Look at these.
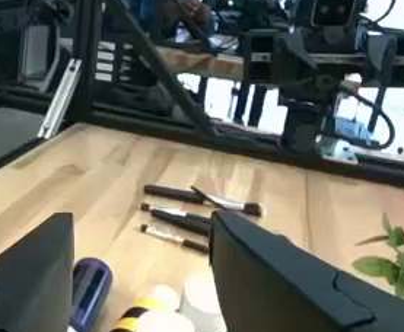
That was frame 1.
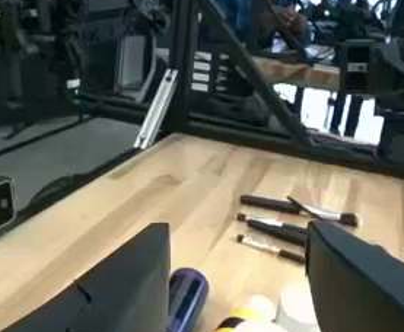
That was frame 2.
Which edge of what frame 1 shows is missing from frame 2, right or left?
right

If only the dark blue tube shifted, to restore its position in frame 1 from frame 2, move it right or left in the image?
left

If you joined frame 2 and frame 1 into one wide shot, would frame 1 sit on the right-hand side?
yes

